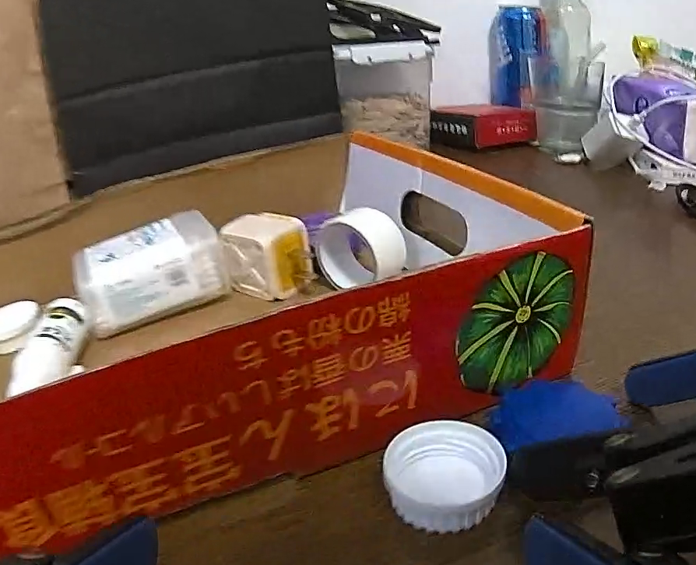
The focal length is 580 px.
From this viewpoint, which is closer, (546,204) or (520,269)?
(520,269)

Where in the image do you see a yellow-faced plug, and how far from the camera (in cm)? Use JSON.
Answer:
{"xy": [268, 257], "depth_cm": 31.0}

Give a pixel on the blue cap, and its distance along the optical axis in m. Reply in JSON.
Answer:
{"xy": [551, 412], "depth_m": 0.193}

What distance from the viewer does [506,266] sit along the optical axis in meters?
0.196

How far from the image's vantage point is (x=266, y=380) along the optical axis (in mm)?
172

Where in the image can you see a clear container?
(152, 271)

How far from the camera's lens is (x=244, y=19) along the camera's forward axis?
47.2 cm

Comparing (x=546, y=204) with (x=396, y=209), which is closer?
(x=546, y=204)

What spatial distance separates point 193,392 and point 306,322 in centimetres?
3.9

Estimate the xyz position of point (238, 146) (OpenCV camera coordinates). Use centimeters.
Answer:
(-9.8, -12.5, 51.3)

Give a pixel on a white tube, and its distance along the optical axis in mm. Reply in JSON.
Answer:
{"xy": [49, 349], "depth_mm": 253}

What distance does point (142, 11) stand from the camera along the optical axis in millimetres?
442

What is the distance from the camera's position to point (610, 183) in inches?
19.51

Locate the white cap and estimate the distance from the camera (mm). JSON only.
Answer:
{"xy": [444, 473], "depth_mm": 177}

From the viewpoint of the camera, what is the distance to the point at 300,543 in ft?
0.563

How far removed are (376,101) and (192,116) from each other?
180 millimetres

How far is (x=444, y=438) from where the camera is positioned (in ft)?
0.617

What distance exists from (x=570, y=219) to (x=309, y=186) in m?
0.215

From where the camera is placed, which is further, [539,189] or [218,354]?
[539,189]

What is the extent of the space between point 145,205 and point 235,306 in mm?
97

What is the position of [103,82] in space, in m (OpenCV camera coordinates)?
(-0.208, -0.180, 0.454)

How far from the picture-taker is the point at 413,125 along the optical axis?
57.9cm
